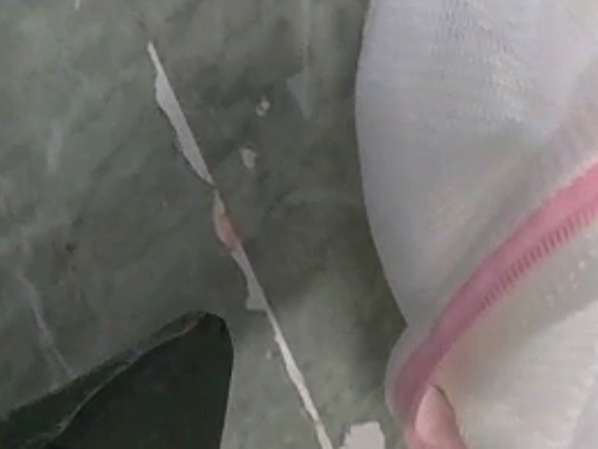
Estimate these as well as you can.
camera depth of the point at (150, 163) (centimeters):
16.6
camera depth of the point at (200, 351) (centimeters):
14.2
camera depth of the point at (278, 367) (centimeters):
18.5
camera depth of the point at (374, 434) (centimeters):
19.8
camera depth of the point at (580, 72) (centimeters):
14.7
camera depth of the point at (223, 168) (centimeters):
17.3
